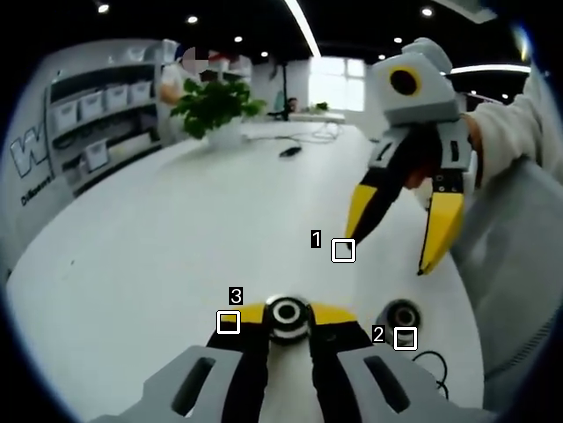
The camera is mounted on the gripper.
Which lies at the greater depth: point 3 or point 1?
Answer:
Point 1
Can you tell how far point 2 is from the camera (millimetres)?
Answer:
Around 98 millimetres
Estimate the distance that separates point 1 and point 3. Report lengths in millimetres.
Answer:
Around 164 millimetres
